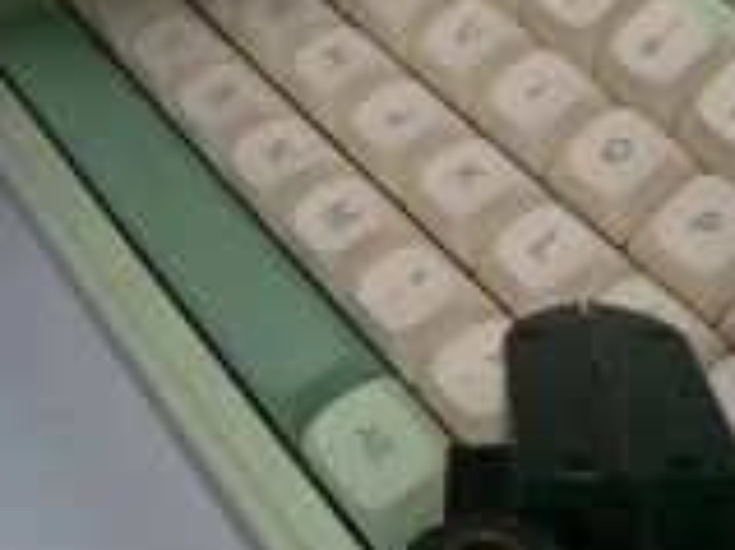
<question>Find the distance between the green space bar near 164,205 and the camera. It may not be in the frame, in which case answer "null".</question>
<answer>17.5cm.</answer>
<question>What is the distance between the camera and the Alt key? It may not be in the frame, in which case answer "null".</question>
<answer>13.9cm.</answer>
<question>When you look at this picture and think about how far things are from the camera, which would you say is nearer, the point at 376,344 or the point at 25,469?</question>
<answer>The point at 376,344.</answer>
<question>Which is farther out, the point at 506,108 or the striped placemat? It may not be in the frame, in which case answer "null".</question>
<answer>null</answer>
